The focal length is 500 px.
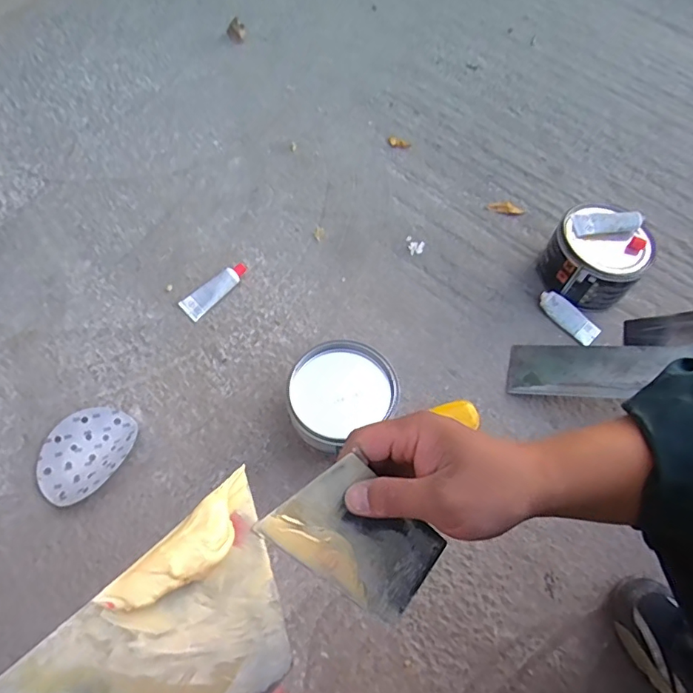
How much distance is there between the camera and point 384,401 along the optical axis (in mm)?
689

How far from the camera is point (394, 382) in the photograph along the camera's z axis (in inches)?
27.55

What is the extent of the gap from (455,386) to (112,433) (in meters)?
0.518

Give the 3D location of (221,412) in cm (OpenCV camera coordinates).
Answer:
(-19.0, 10.0, 75.6)

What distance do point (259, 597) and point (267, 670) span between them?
39mm

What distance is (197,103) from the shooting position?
42.48 inches

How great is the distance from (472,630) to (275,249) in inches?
26.06

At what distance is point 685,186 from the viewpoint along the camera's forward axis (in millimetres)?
1011

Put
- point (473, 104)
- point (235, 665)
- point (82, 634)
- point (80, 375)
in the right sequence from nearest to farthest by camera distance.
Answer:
point (82, 634), point (235, 665), point (80, 375), point (473, 104)

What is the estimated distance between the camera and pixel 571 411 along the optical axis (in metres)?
0.766

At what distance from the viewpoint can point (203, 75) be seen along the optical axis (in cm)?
112.8

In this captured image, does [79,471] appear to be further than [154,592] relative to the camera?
Yes

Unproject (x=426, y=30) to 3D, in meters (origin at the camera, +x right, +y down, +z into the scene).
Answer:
(0.196, -0.777, 1.228)

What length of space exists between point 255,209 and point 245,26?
583 millimetres

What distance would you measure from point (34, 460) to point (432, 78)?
108.6 cm

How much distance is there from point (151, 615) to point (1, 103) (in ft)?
4.093

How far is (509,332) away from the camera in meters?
0.832

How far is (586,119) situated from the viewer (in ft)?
3.549

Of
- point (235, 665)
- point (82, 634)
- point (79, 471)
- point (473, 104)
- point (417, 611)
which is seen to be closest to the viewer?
point (82, 634)

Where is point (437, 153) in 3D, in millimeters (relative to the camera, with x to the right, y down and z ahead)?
(187, -398, 1029)

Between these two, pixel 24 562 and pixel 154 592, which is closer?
pixel 154 592

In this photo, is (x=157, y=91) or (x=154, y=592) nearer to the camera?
(x=154, y=592)

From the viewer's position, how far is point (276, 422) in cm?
74.3
